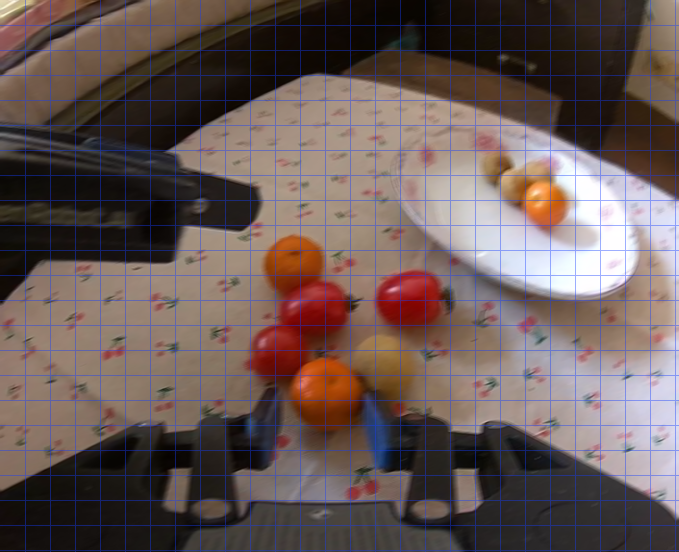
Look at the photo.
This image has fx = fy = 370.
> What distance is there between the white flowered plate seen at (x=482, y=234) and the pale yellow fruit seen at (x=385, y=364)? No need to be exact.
0.13 m
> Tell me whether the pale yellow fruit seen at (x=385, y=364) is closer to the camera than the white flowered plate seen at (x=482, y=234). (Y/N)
Y
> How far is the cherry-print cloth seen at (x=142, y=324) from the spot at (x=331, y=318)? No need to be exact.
0.12 m
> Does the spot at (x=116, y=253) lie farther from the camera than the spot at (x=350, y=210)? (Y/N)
N
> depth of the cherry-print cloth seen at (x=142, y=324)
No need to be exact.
0.20 m
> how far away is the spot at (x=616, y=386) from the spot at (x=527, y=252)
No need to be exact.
0.11 m
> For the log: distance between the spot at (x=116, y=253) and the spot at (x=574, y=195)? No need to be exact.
0.32 m
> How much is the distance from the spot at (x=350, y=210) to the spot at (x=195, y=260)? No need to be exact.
0.11 m
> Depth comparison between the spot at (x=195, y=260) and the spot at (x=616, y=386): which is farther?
The spot at (x=195, y=260)
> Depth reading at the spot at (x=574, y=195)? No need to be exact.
0.26 m
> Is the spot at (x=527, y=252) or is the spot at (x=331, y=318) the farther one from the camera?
The spot at (x=527, y=252)
